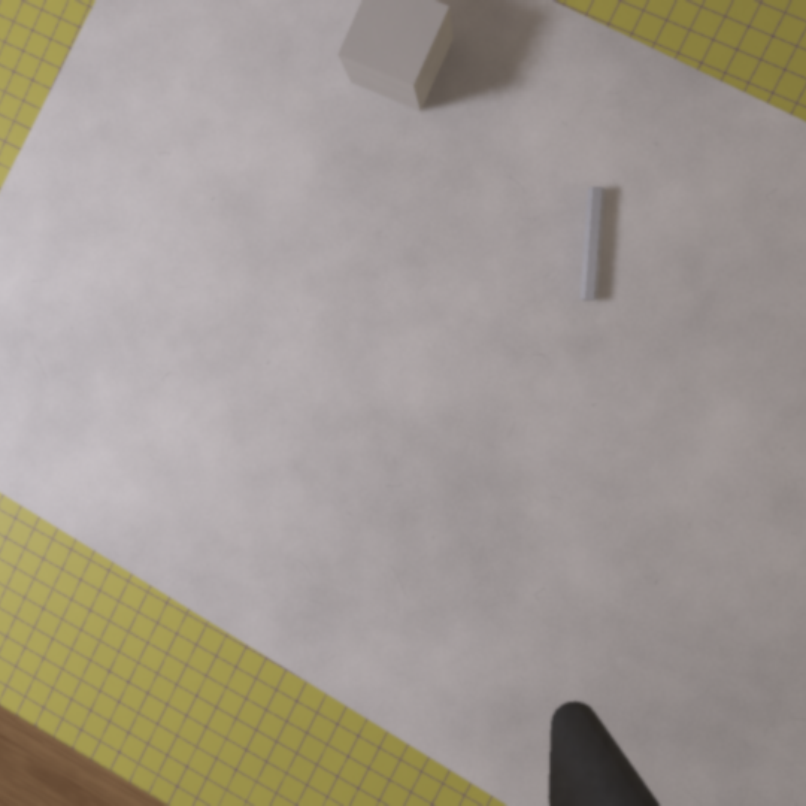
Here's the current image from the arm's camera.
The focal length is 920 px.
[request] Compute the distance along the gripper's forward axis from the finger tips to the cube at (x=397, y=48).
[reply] 21.8 centimeters
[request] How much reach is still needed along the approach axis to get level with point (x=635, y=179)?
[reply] 23.3 centimeters
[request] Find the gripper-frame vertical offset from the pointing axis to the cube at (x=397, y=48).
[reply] Up by 16.4 centimeters
